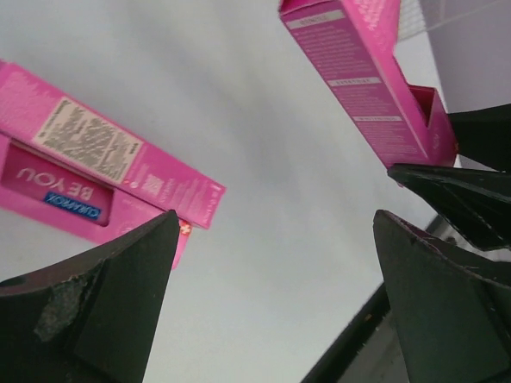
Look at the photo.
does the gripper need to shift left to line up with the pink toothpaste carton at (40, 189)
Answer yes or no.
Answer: Yes.
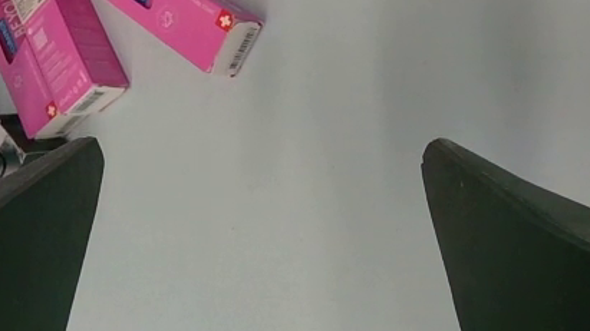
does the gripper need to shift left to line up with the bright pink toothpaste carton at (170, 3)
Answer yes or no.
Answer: Yes.
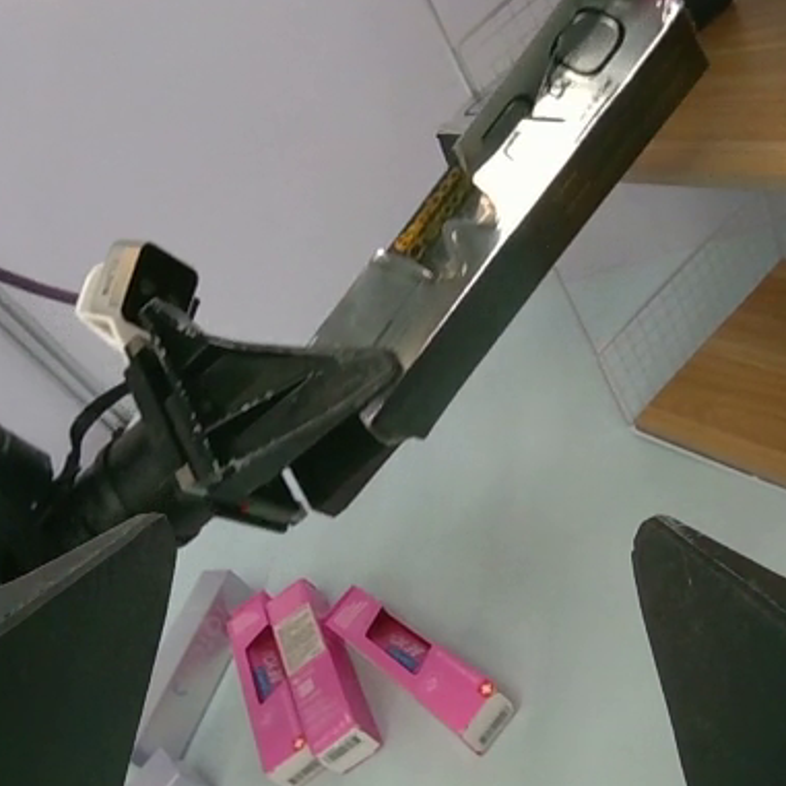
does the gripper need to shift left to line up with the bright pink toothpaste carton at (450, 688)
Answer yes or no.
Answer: No.
